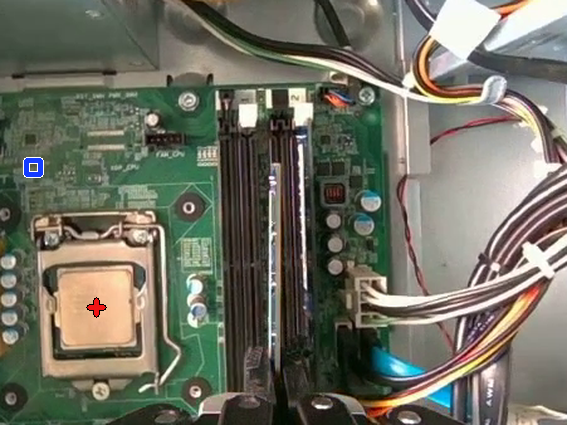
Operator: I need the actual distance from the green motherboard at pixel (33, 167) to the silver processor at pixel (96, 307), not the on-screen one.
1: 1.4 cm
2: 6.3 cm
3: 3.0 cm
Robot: 2
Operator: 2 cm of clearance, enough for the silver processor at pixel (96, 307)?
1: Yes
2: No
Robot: 2
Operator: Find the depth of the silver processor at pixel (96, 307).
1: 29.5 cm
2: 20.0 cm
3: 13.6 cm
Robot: 2
